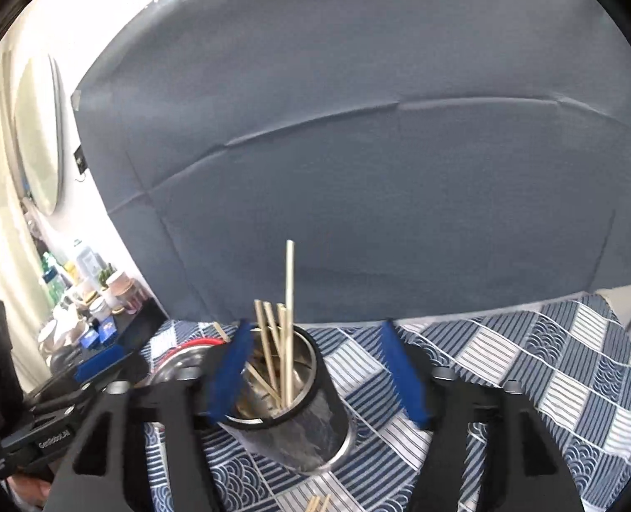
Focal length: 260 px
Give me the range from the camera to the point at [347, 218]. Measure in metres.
0.306

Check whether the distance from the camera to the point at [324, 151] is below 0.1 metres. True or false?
false

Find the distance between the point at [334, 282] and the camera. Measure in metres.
0.369

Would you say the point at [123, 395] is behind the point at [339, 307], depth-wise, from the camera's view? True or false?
false

